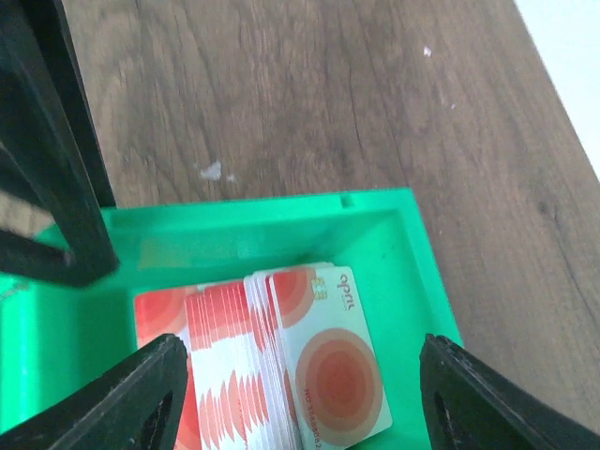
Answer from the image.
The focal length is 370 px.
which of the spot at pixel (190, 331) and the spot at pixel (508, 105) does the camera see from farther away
The spot at pixel (508, 105)
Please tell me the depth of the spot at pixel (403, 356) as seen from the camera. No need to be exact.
About 17 cm
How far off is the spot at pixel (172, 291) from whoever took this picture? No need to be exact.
About 18 cm
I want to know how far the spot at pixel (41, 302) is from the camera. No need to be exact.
About 14 cm
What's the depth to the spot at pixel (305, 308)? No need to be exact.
About 19 cm
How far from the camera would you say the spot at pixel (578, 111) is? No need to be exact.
About 37 cm
